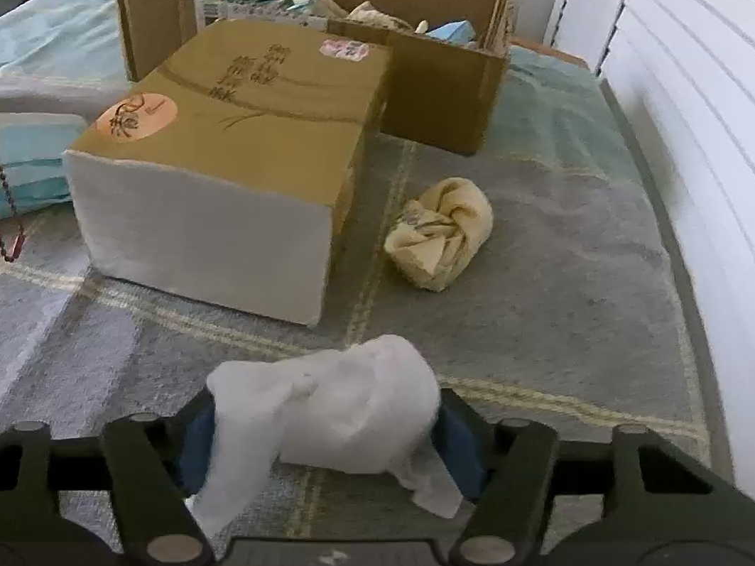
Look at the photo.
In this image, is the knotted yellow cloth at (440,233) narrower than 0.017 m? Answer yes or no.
No.
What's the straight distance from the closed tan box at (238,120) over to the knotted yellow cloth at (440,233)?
0.087 m.
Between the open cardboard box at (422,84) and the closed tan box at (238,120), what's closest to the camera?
The closed tan box.
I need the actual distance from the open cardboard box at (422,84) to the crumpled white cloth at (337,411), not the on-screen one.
0.192 m.
